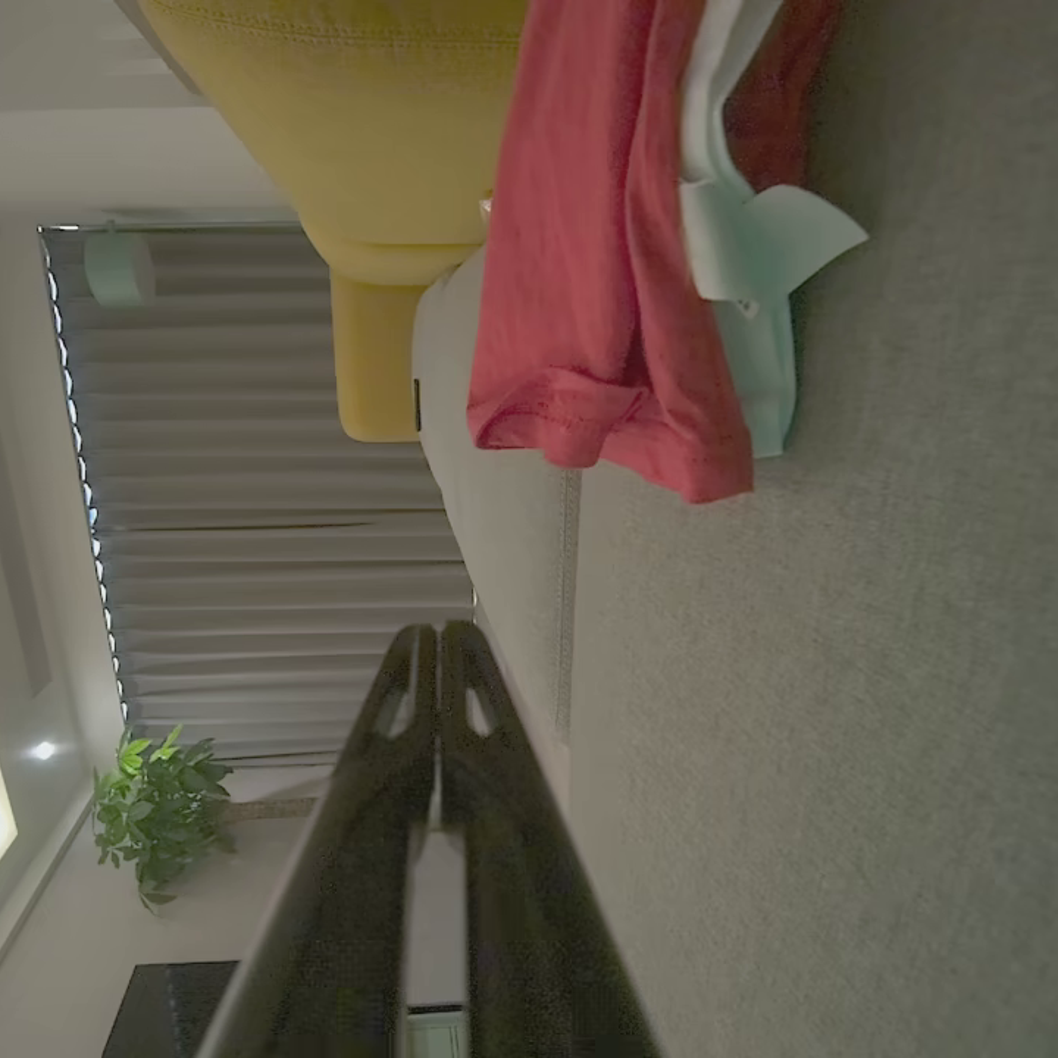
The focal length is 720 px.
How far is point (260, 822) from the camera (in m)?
3.901
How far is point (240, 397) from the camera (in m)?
3.726
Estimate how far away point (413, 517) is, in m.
3.994
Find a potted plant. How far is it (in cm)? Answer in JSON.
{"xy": [159, 807], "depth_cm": 350.2}
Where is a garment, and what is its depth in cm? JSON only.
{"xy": [607, 294], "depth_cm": 18.9}
